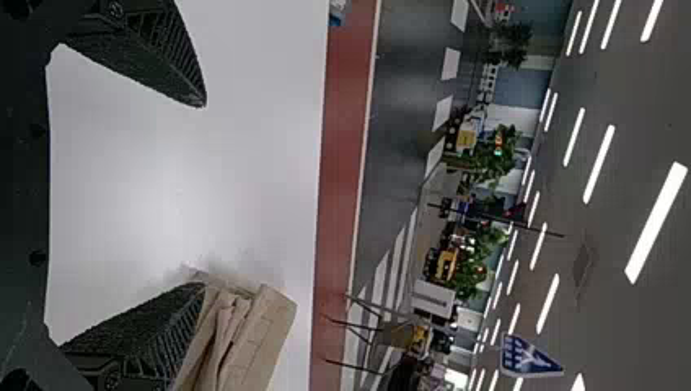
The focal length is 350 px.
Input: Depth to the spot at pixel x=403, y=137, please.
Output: 473.5 centimeters, roughly.
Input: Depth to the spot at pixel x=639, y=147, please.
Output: 428.7 centimeters, roughly.
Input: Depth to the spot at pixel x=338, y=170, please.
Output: 283.9 centimeters, roughly.
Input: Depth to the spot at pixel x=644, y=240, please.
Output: 349.5 centimeters, roughly.
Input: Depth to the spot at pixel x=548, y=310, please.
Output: 668.6 centimeters, roughly.
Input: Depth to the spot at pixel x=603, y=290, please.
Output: 440.9 centimeters, roughly.
